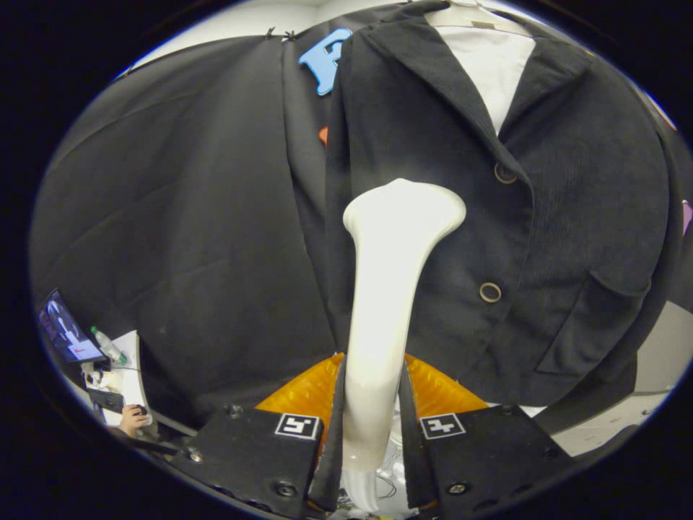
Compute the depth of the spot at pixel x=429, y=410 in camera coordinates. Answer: 2.9 inches
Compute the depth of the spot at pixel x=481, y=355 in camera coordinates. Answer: 8.4 inches
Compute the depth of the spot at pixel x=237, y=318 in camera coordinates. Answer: 34.0 inches
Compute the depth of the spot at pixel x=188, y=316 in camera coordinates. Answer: 28.0 inches
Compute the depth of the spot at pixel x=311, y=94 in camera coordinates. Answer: 26.0 inches
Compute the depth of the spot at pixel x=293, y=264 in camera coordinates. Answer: 38.9 inches
